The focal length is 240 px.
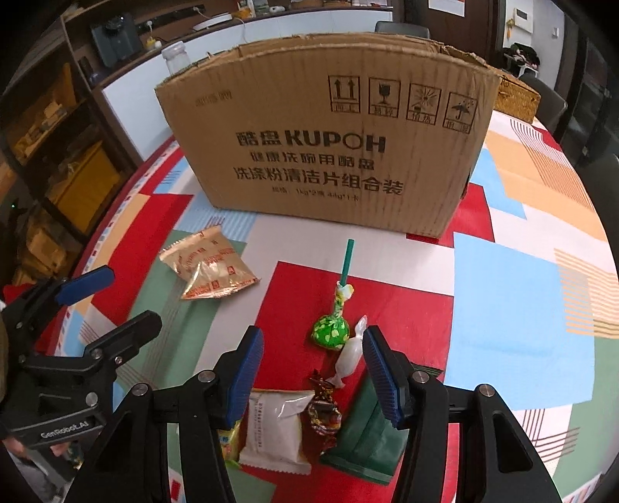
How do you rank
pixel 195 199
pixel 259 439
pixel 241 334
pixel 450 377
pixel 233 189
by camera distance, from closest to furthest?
1. pixel 259 439
2. pixel 450 377
3. pixel 241 334
4. pixel 233 189
5. pixel 195 199

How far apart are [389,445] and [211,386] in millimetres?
121

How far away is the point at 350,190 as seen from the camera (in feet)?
0.553

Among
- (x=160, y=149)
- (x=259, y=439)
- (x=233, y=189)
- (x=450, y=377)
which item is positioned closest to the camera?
(x=259, y=439)

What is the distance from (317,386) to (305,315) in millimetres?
56

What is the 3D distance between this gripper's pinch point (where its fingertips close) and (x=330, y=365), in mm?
45

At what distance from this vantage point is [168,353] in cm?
17.4

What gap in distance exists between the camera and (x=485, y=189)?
0.714ft

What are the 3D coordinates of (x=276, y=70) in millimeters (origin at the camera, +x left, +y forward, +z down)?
(20, 97, -108)

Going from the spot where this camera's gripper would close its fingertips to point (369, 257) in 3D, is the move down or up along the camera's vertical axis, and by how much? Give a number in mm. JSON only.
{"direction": "up", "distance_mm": 44}

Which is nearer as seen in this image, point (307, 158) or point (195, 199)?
point (307, 158)

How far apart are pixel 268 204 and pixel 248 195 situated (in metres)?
0.021

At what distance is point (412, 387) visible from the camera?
7.1cm

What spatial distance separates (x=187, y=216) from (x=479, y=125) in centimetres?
28.9

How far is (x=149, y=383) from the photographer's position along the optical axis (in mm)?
160

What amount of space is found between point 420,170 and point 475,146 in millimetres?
41

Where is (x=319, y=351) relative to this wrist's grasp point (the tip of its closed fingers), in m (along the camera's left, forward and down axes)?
(-0.003, 0.034, 0.024)

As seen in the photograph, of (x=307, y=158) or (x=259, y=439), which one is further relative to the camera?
(x=307, y=158)

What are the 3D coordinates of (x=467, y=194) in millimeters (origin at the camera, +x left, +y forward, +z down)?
(-171, 216, -80)

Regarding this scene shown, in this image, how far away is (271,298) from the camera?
0.188m

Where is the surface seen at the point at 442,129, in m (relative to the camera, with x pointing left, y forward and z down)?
(-0.072, 0.102, -0.076)

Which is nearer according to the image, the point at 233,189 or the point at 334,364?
the point at 334,364

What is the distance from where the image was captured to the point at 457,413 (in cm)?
6.1

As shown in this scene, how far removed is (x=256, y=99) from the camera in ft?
0.382

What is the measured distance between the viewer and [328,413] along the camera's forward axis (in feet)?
0.415

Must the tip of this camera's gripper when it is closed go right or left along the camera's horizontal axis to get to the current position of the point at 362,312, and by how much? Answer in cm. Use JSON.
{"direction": "right", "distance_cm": 3.6}

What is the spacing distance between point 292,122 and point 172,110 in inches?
3.88
